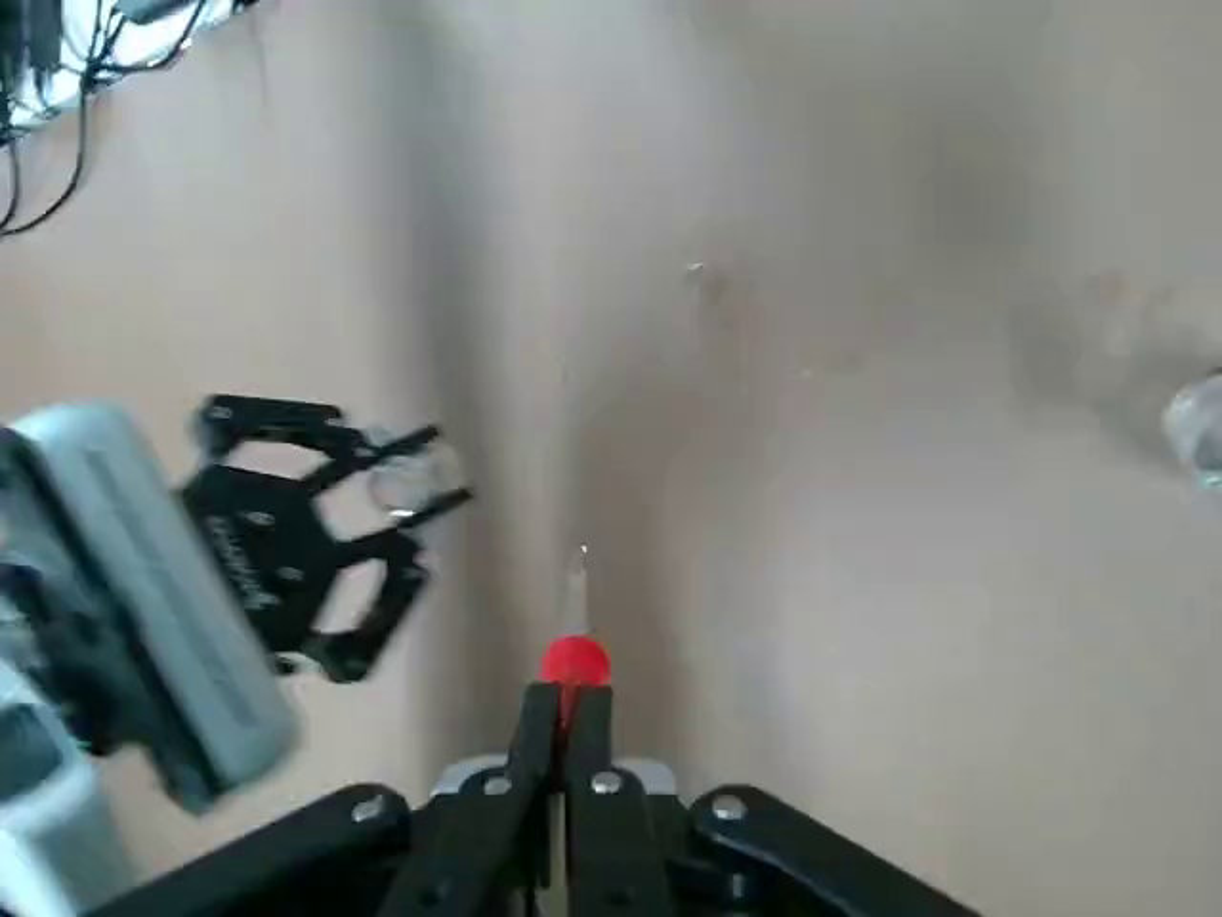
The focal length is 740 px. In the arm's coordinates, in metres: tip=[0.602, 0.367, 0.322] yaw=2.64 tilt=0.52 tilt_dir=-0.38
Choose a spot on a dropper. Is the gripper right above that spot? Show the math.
Dropper: pixel (575, 663)
Going straight down, the gripper lands at: (870, 469)
Gap right in the image ~ -0.004 m
Gap up in the image ~ 0.009 m (as if seen from straight overhead; perspective puts the point's pixel below the landing spot)
Image right, in the arm's axes = (cos(yaw), sin(yaw)) = (cos(2.64), sin(2.64)) = (-0.877, 0.481)
Image up, in the arm's axes = (-sin(yaw), cos(yaw)) = (-0.481, -0.877)
Move = gap right * image right + gap up * image up = -0.004 * (-0.877, 0.481) + 0.009 * (-0.481, -0.877) = (-0.001, -0.010) m
New position = tip + move = (0.602, 0.367) + (-0.001, -0.010) = (0.601, 0.357) m
Length of the move = sqrt((-0.001)**2 + (-0.010)**2) = 0.010 m
Lined up (within 0.02 m)? 0.010 < 0.02, so yes
